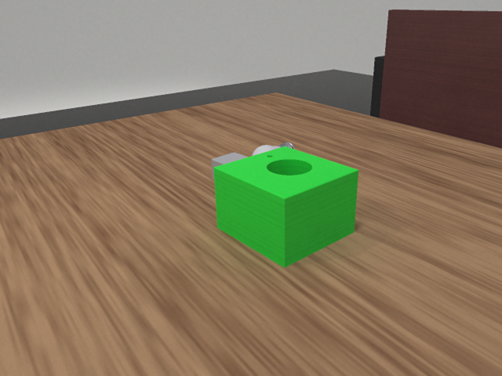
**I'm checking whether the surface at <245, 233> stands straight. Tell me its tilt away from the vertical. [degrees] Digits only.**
0

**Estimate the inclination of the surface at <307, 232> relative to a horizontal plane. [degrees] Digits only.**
90

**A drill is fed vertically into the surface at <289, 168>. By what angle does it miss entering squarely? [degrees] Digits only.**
90

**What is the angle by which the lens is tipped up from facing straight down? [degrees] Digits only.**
67

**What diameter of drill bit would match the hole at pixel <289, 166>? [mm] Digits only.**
31

